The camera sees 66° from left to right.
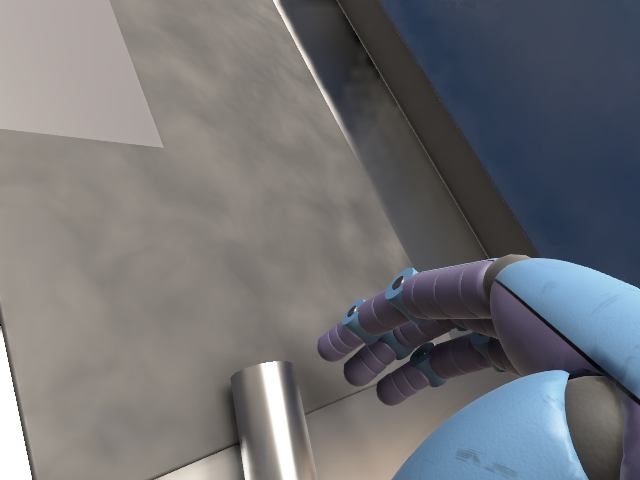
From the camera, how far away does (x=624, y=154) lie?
38.6cm

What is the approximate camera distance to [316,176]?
0.349m

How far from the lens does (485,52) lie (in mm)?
459

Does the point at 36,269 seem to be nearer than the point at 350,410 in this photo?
Yes

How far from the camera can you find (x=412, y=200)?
0.434 m

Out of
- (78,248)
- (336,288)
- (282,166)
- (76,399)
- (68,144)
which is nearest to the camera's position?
(76,399)

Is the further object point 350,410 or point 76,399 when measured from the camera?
point 350,410

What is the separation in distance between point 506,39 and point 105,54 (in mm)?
346

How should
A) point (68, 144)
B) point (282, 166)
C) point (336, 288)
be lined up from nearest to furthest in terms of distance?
point (68, 144) < point (336, 288) < point (282, 166)

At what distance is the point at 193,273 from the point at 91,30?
0.520ft

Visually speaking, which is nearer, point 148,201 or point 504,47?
point 148,201

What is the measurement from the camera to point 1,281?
17.7 cm

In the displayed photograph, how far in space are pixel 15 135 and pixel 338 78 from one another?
31.9 centimetres

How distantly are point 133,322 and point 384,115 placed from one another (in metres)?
0.364

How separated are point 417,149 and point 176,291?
0.347m

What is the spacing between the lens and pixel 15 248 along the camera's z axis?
18.7cm

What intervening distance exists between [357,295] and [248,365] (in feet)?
0.330

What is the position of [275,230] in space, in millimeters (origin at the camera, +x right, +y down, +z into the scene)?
(-26, -6, 289)

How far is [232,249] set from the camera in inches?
10.19

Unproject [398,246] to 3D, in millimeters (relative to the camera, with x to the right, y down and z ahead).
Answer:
(59, 5, 370)

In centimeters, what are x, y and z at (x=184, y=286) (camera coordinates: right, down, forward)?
(-6.3, 2.2, 22.7)

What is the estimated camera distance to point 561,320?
9.4 cm

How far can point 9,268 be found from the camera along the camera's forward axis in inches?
7.14
